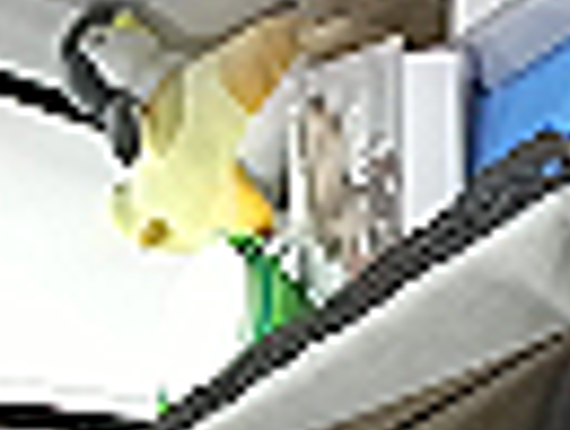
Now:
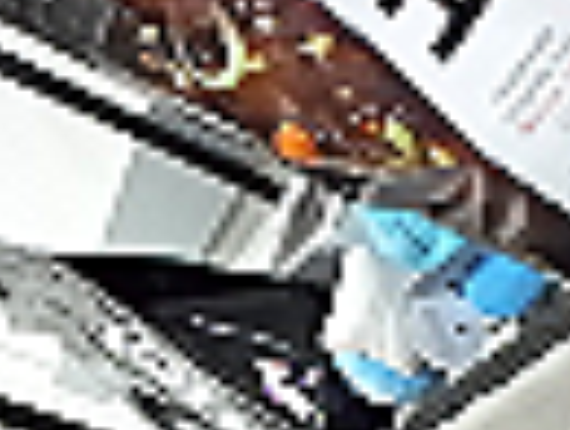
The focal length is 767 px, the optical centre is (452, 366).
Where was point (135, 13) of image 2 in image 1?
out of view
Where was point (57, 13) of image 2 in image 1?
out of view
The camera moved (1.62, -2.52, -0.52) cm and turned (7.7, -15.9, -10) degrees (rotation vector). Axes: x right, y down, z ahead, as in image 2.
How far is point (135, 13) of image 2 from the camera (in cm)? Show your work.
In image 1: out of view, so can't triangulate
Estimated depth ≈ 27.5 cm
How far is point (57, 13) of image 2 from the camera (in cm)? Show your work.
In image 1: out of view, so can't triangulate
Estimated depth ≈ 28.4 cm
